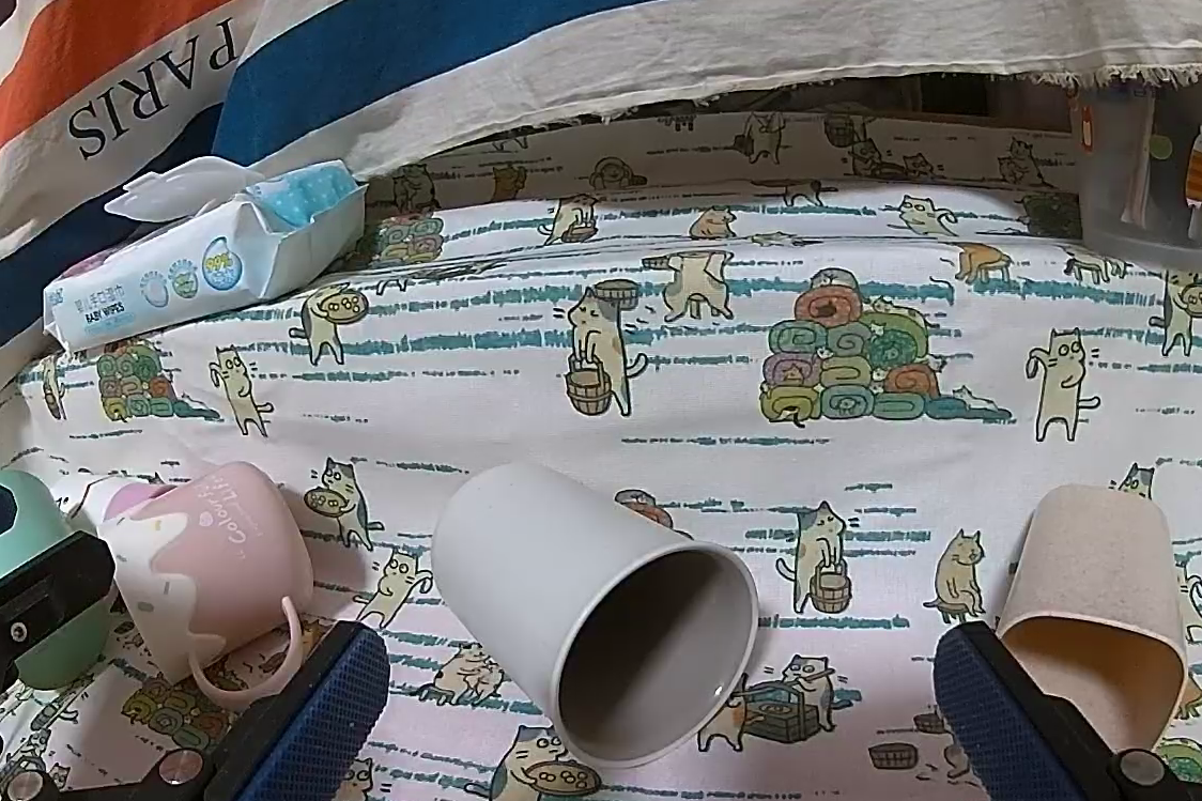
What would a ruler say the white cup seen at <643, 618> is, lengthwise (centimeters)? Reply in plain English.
Roughly 12.7 centimeters.
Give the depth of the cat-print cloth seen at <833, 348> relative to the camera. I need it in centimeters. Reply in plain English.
The camera is 25.4 centimeters from the cat-print cloth seen at <833, 348>.
